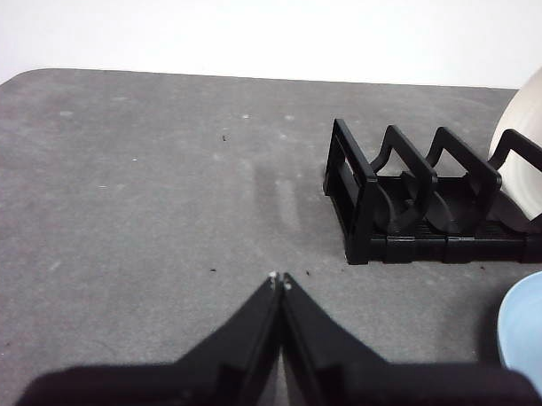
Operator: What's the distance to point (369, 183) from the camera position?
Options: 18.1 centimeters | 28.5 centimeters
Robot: 28.5 centimeters
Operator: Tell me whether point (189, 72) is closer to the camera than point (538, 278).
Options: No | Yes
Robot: No
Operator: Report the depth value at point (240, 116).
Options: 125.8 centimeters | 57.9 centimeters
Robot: 57.9 centimeters
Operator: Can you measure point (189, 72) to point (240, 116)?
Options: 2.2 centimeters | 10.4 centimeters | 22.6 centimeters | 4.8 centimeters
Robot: 22.6 centimeters
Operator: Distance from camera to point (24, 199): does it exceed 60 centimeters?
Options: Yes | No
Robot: No
